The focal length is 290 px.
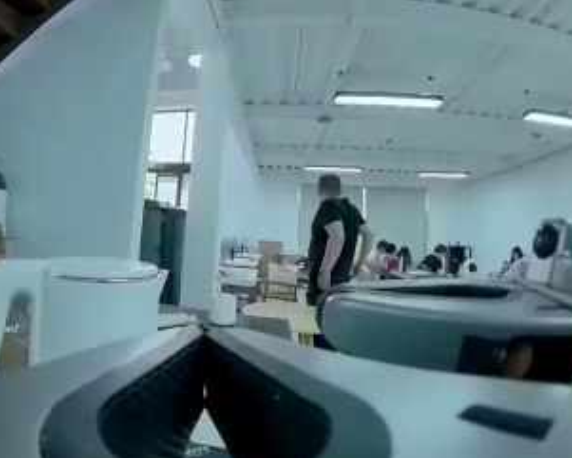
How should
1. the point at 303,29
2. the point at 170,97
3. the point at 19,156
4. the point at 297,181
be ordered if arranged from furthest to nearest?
1. the point at 170,97
2. the point at 297,181
3. the point at 303,29
4. the point at 19,156

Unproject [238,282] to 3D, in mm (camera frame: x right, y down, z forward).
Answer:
(-388, 457, 2428)

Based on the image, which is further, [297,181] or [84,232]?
[297,181]

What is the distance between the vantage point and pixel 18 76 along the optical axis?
1134 millimetres

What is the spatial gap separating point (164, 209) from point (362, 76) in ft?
8.336

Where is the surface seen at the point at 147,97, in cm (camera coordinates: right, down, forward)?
(-65.8, -64.2, 118.7)

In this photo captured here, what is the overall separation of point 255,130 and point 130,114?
8.674 ft

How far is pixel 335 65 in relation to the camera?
269.4cm

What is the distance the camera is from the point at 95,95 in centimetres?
116.9

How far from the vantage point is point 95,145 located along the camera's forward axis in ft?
3.845

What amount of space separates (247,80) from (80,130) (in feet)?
7.348

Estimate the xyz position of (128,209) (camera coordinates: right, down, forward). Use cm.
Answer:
(-72.1, -7.3, 118.7)

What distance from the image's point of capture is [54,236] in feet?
3.779

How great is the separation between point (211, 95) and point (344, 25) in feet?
3.871

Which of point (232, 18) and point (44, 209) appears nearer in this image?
point (44, 209)

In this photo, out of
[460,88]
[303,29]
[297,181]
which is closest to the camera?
[303,29]

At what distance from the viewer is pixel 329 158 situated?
4070mm

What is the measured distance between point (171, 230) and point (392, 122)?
304.6 centimetres

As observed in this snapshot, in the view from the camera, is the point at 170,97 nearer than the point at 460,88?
No

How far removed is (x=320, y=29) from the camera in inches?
85.09

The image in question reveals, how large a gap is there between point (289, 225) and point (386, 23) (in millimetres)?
2649

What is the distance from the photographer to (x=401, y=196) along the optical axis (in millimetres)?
4464

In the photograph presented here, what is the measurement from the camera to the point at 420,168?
4201 mm
